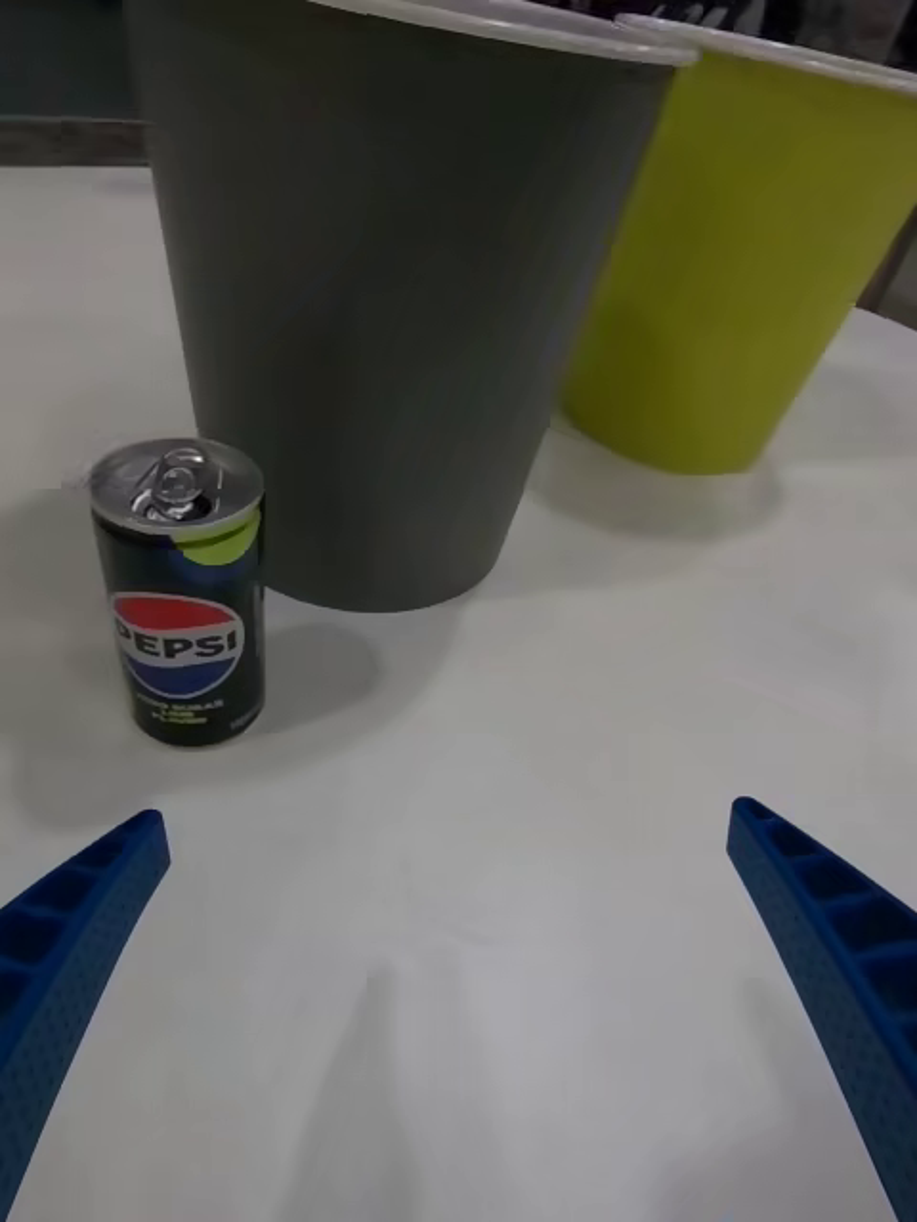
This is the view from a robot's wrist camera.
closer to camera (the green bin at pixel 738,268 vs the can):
can
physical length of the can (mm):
111
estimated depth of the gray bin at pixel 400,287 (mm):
244
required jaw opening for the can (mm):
49
